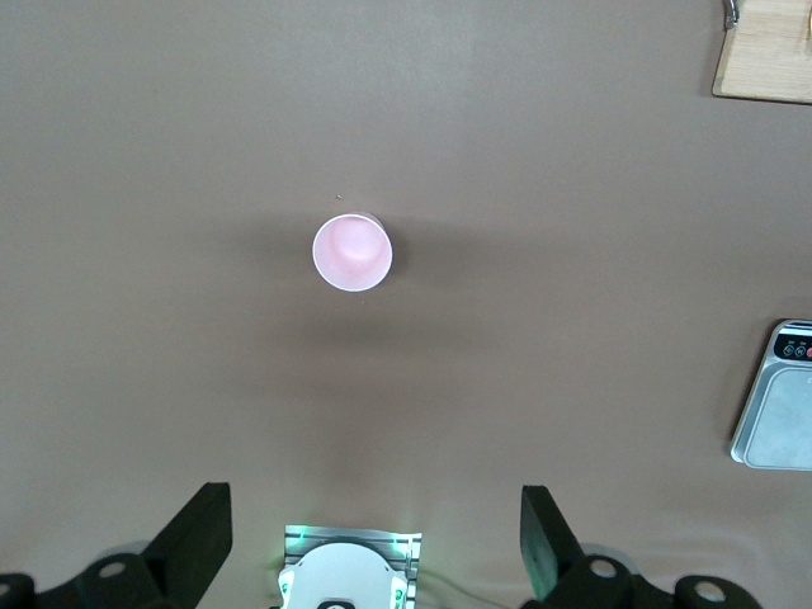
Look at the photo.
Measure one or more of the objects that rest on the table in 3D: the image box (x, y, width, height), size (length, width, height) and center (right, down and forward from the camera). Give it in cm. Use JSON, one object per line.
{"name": "pink cup", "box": [312, 212, 80, 80], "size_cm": [7.5, 6.8, 6.7], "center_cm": [-5.4, -5.8, 52.4]}

